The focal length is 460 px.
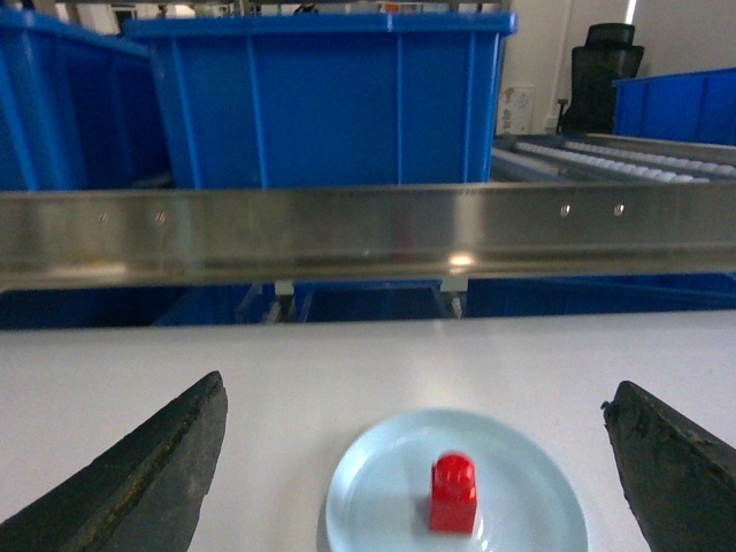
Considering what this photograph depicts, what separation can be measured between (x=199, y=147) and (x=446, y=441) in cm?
35.4

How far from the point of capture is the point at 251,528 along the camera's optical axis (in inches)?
13.21

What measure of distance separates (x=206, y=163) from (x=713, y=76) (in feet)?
3.41

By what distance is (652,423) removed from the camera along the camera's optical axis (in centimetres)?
8.6

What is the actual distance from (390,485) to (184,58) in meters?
0.41

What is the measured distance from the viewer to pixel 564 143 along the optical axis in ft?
3.50

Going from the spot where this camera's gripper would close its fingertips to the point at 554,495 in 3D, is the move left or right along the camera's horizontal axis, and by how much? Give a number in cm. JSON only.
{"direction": "right", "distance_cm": 12.7}

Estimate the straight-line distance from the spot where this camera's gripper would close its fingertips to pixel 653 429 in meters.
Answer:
0.05

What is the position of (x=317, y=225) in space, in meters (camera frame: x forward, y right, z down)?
(0.461, -0.059, -0.061)

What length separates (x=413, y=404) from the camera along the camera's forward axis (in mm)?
446

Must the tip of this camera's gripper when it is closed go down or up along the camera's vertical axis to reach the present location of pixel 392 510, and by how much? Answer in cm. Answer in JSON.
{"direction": "down", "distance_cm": 14.6}

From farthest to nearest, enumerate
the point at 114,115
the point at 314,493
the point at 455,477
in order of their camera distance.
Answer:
the point at 114,115 → the point at 314,493 → the point at 455,477

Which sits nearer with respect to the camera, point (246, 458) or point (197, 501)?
point (197, 501)

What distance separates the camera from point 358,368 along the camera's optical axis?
19.46 inches

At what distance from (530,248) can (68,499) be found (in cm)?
48.0

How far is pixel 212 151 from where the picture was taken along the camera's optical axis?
17.14 inches

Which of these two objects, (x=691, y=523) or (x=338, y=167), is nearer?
(x=691, y=523)

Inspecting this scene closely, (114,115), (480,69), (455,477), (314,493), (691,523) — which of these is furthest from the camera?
(114,115)

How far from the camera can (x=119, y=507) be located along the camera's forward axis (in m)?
0.06

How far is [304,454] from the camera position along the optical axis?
393mm

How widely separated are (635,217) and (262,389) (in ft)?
1.41

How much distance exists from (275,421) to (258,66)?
1.065 ft

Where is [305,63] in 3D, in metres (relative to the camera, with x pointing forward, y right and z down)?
(0.409, -0.064, -0.200)

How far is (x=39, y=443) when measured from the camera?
1.343 ft

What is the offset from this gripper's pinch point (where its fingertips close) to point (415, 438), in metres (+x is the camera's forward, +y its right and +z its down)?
(0.301, 0.025, 0.111)

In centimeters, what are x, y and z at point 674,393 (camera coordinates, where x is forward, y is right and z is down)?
(46.0, 30.0, 10.8)

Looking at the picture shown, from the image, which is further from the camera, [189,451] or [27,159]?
[27,159]
